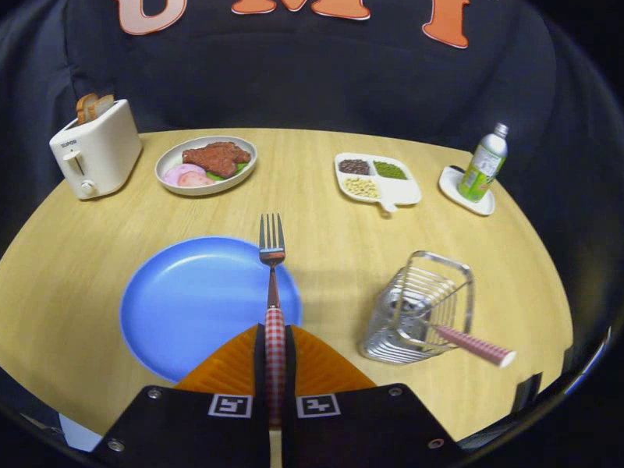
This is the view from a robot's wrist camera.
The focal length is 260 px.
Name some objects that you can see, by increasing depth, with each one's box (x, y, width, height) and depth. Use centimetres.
red checkered handle utensil: [264, 307, 22, 120], 12.6 cm
metal wire basket: [360, 251, 114, 113], 24.5 cm
blue plate: [120, 237, 182, 145], 26.9 cm
white toaster: [49, 99, 93, 101], 35.4 cm
white divided plate: [334, 153, 87, 58], 39.7 cm
white divided plate: [439, 166, 56, 50], 44.4 cm
white bowl: [154, 136, 103, 60], 48.3 cm

